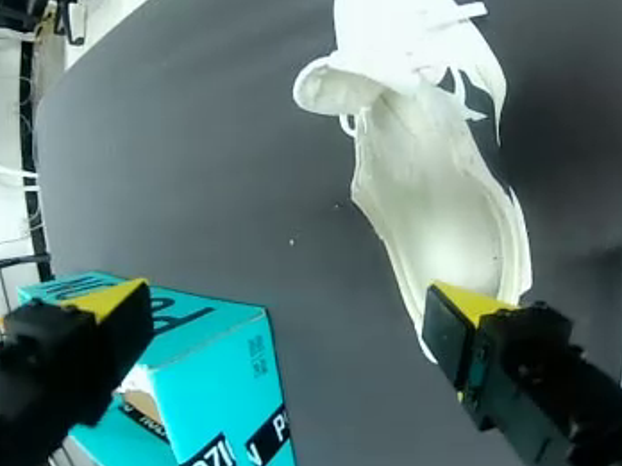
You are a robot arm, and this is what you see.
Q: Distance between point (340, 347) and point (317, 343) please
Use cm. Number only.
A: 2.6
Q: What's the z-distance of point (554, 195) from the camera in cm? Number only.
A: 24.0
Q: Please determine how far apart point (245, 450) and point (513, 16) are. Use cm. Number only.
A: 47.2
